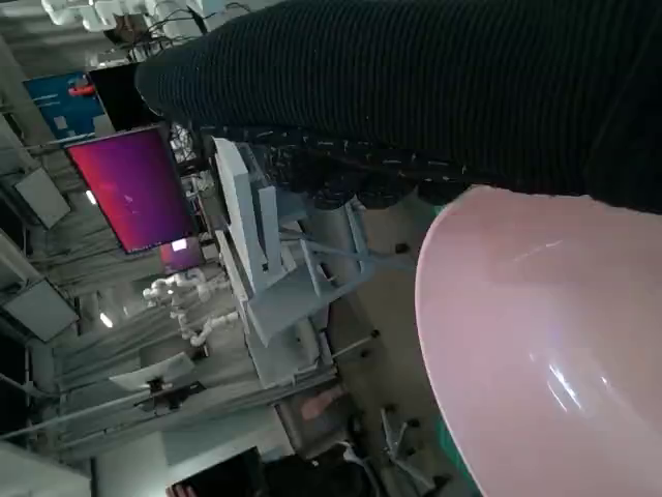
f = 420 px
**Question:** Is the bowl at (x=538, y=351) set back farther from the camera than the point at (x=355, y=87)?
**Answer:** yes

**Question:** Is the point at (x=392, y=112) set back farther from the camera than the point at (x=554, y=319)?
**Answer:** no

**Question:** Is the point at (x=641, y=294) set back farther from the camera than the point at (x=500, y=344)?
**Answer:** no

